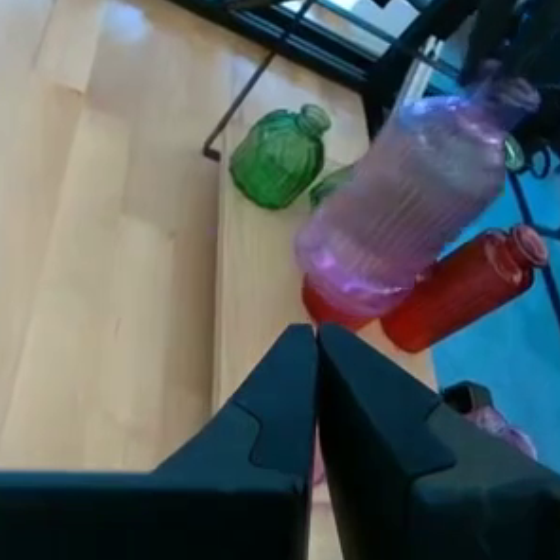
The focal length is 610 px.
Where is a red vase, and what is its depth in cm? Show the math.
Position in the image: (481, 275)
Endpoints: (388, 334), (540, 238)
Apparent span = sqrt((540 - 388)^2 + (334 - 238)^2) = 180 px
Actual span: about 13.5 cm
Depth = focal length * actual span / apparent span = 610 * 13.5 / 180 = 45.8 cm
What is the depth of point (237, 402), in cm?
7.3
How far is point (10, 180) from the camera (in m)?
0.443
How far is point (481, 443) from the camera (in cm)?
6.4
